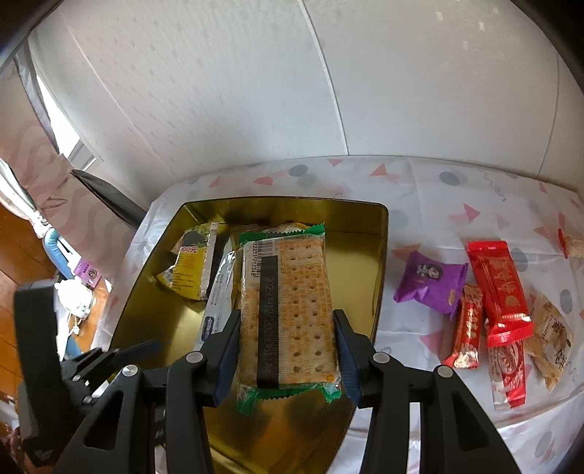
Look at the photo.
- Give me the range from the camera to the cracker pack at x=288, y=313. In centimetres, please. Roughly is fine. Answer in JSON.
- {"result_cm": 11}
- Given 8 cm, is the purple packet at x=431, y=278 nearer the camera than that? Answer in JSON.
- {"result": false}
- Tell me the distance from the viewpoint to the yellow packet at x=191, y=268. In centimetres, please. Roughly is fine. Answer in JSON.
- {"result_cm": 26}
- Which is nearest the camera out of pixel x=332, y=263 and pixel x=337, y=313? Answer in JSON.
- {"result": "pixel x=337, y=313"}
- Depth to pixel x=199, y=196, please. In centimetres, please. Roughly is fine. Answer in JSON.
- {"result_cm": 42}
